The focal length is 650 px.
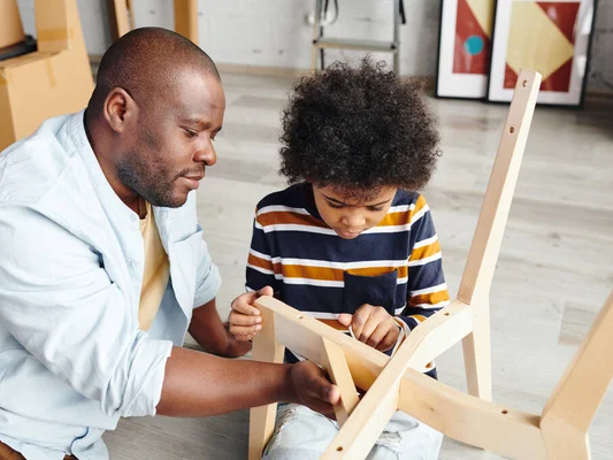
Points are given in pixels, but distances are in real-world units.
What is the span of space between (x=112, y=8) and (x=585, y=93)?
2.62m

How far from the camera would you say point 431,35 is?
323 centimetres

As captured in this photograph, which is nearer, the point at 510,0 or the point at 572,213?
the point at 572,213

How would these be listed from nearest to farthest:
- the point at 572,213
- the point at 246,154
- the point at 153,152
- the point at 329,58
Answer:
the point at 153,152 → the point at 572,213 → the point at 246,154 → the point at 329,58

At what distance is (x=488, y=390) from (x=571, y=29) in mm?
2239

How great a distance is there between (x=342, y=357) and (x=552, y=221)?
1474 mm

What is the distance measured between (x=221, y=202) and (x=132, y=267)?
1189mm

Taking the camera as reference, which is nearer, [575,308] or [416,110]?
[416,110]

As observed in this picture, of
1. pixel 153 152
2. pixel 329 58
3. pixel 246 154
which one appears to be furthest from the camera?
pixel 329 58

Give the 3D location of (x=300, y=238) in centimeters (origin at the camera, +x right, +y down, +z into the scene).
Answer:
(-1, 1, 101)

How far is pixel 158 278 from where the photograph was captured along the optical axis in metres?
1.21

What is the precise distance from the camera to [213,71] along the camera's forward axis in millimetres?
934

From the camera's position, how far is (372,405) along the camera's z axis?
674 millimetres

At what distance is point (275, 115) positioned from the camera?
9.85 ft

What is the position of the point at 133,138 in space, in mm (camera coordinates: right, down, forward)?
(-243, -129, 908)

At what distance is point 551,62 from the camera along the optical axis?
291 cm

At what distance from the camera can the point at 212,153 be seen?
942 millimetres

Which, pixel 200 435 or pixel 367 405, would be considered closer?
pixel 367 405

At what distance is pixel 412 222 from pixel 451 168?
1.49m

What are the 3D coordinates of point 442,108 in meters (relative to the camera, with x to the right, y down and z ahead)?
(0.63, -0.56, 3.03)

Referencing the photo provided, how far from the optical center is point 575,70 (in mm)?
2884

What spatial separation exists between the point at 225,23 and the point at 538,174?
2048mm

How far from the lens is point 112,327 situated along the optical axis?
2.72 feet
